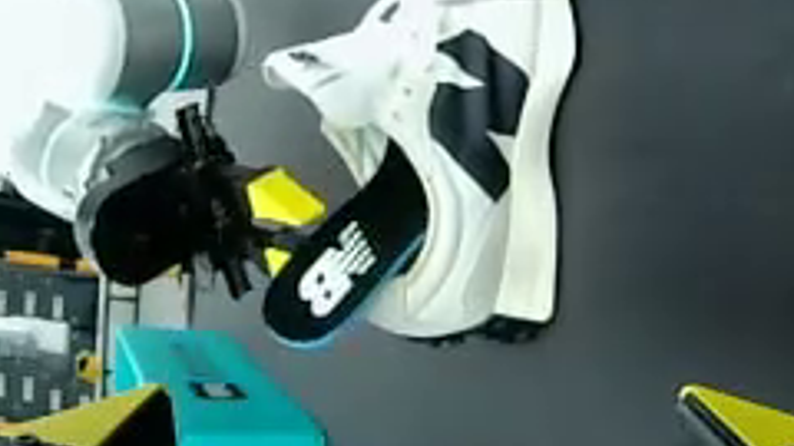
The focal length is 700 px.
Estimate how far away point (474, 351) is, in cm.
45.6
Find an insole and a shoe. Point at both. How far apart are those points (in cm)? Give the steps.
Insole: pixel (372, 236), depth ≈ 37.9 cm
Shoe: pixel (438, 94), depth ≈ 38.2 cm
Offset across the image ≈ 8.6 cm
Depth offset = 38.2 - 37.9 = 0.3 cm
Distance = √(offset across the image² + depth offset²) = √(8.6² + 0.3²) = 8.6 cm
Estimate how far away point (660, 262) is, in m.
0.337
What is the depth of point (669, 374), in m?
0.318
